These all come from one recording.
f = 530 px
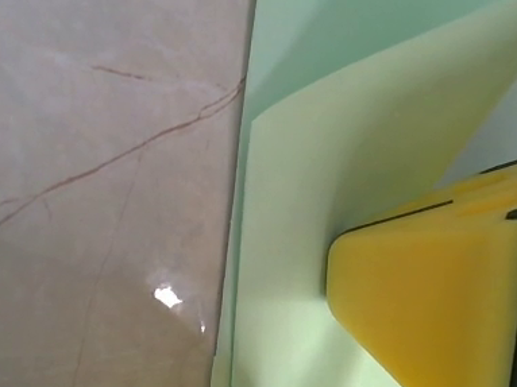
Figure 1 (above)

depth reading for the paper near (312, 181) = 9 cm
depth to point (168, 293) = 8 cm
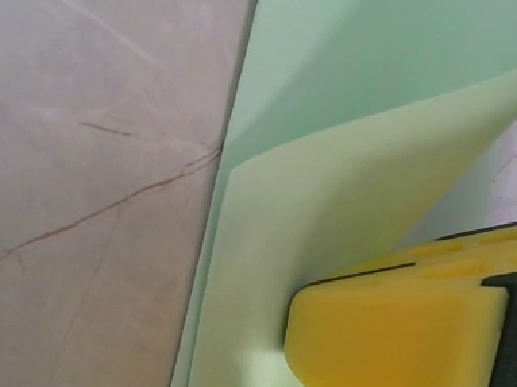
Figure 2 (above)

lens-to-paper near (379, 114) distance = 9 cm
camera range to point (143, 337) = 8 cm
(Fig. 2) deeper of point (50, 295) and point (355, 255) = Point (355, 255)
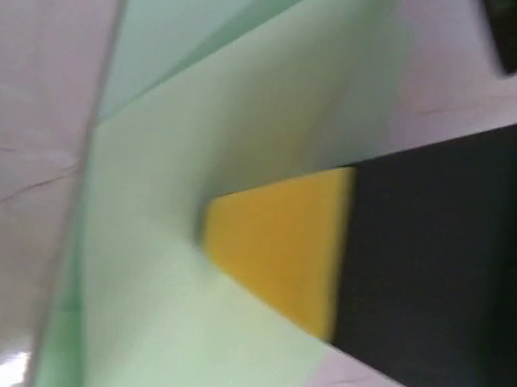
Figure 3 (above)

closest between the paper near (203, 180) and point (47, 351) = Point (47, 351)
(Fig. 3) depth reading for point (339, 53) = 15 cm
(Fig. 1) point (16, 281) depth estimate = 6 cm
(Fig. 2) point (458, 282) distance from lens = 7 cm
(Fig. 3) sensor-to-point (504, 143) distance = 10 cm
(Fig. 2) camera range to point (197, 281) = 8 cm
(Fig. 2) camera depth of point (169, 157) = 7 cm
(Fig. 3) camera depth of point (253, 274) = 11 cm
